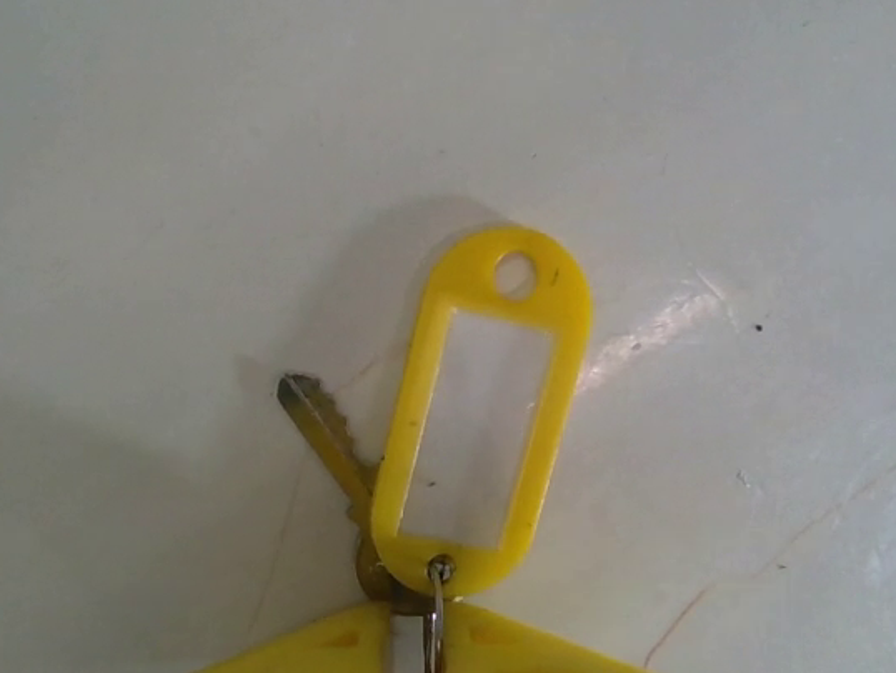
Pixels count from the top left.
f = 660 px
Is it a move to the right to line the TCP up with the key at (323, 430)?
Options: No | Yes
No

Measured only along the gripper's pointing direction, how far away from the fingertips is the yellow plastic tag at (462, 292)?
0.9 centimeters

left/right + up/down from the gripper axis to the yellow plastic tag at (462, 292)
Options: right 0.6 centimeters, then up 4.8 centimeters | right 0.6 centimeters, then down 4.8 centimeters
right 0.6 centimeters, then up 4.8 centimeters

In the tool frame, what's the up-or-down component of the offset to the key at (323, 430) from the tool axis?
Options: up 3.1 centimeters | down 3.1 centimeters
up 3.1 centimeters

